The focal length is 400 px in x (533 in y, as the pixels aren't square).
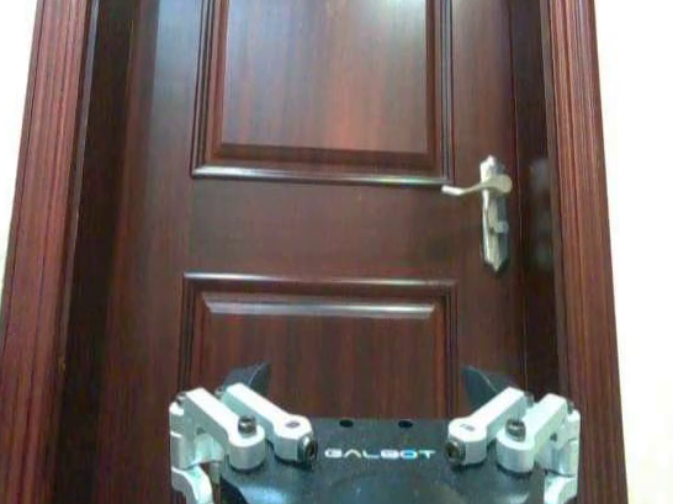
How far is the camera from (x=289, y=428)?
5.74 inches

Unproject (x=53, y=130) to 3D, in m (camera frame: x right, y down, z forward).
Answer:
(-0.389, -0.126, 0.555)

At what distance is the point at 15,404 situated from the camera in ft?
1.695

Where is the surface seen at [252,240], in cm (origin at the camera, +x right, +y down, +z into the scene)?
(-13.9, -1.4, 66.7)

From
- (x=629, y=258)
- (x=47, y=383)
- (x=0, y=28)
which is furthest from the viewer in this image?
(x=0, y=28)

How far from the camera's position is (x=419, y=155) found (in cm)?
69.4

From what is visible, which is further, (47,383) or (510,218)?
(510,218)

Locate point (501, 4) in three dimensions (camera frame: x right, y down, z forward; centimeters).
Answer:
(31.0, -34.9, 73.1)

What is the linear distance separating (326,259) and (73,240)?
0.363m

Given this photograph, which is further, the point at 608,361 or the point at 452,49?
the point at 452,49

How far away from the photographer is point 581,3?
60.7 centimetres

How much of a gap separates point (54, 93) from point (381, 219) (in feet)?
1.641

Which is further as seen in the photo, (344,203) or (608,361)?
(344,203)

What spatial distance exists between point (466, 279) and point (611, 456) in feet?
0.895

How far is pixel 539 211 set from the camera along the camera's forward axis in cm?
62.9

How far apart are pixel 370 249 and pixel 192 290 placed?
0.969 ft

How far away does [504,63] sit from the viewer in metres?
0.718

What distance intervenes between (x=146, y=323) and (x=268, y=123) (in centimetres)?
31.6

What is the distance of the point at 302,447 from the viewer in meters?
0.140

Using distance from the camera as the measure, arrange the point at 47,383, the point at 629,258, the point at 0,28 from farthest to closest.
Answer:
the point at 0,28 → the point at 629,258 → the point at 47,383

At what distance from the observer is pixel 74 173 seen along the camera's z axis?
0.560 meters

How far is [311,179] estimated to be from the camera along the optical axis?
0.682 m

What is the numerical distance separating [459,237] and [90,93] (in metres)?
0.594
